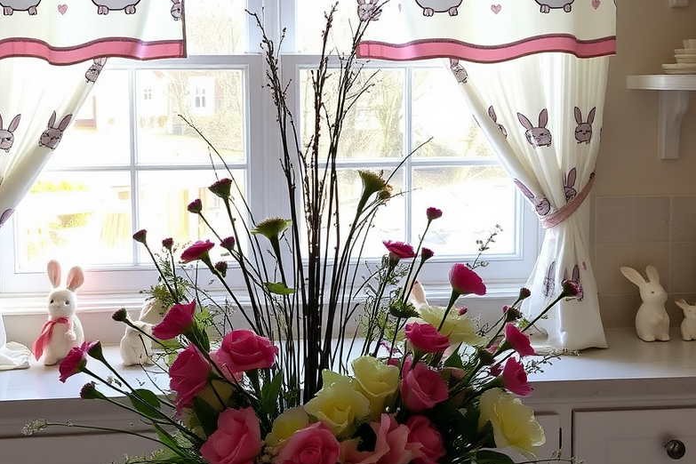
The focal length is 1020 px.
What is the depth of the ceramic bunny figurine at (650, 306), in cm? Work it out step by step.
Opposite edges: (646, 266), (666, 341)
True size ≈ 21.8 cm
Size in pixels = √((666 − 646)² + (341 − 266)²) = 78 px
Distance from the camera = focal length × true size ÷ size in pixels = 1020 × 21.8 ÷ 78 = 285.1 cm
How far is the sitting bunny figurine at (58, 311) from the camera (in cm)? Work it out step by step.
Opposite edges: (72, 267), (55, 364)
True size ≈ 25.5 cm
Size in pixels = √((72 − 55)² + (364 − 267)²) = 98 px
Distance from the camera = focal length × true size ÷ size in pixels = 1020 × 25.5 ÷ 98 = 265.4 cm
